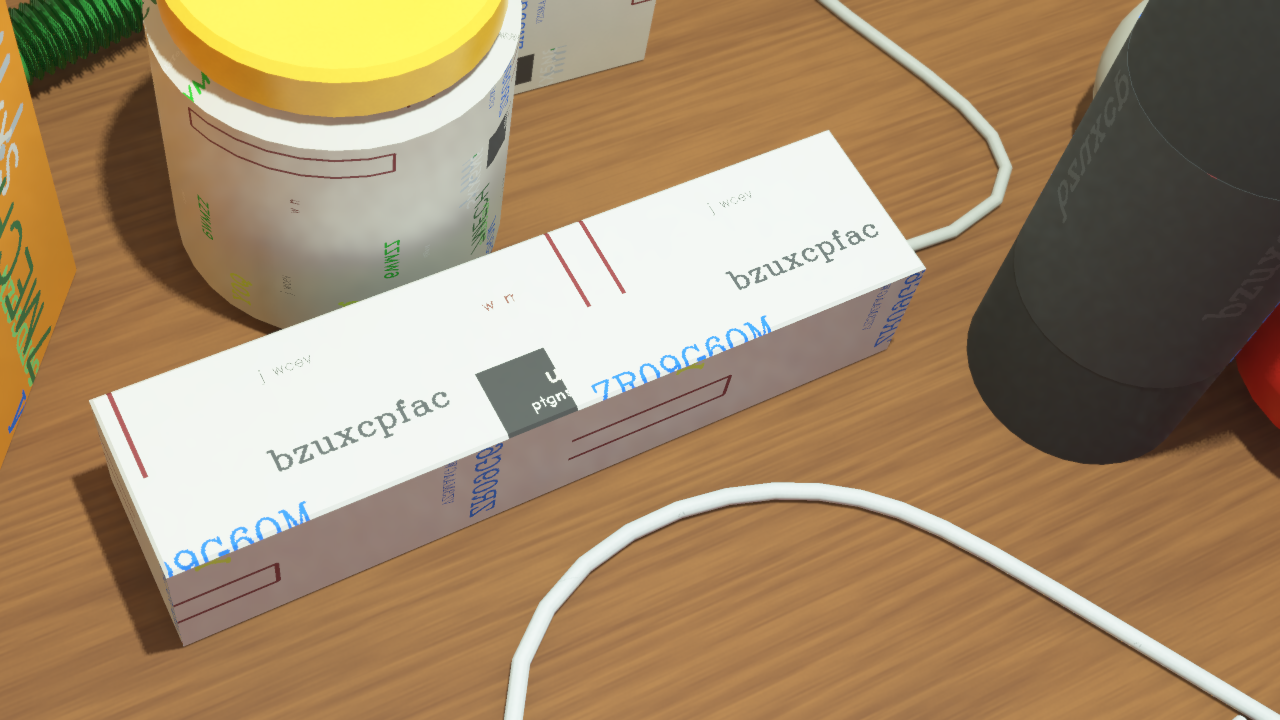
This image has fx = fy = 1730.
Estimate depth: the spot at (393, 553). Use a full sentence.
The distance from the camera to the spot at (393, 553) is 0.403 metres.
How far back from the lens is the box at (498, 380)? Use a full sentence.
The box at (498, 380) is at a depth of 0.388 metres.
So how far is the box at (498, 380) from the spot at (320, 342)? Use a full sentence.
The box at (498, 380) and the spot at (320, 342) are 0.041 metres apart.
